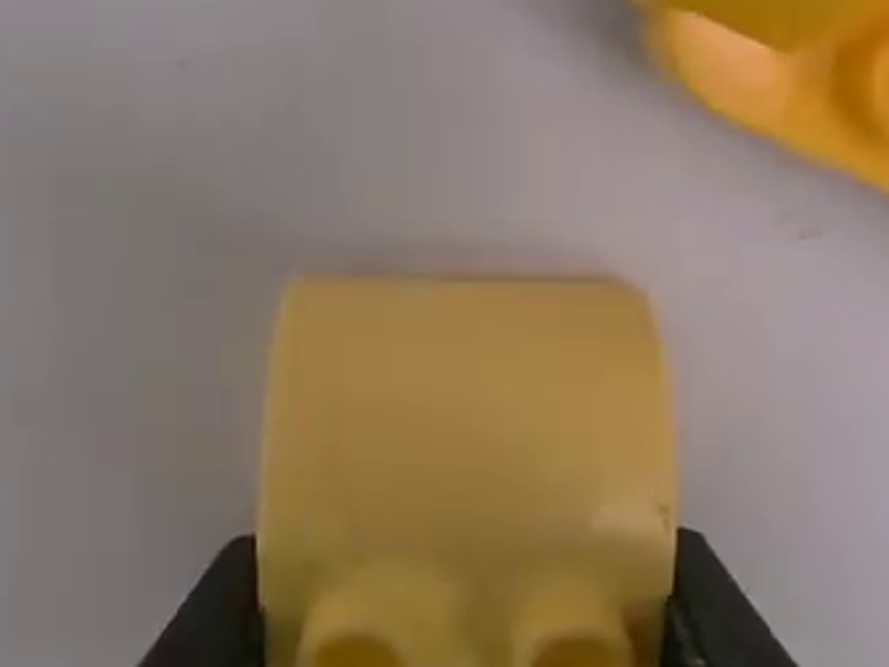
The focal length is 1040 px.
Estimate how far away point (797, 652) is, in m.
0.105
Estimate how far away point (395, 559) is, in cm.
7.7
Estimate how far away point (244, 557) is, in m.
0.085
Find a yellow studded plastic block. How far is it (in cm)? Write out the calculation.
Location: (469, 517)
Edges: (260, 565), (670, 565)
Span in pixels = 670 - 260 = 410 px
True span: about 3.1 cm
Depth = focal length * true span / span in pixels = 1040 * 3.1 / 410 = 7.9 cm
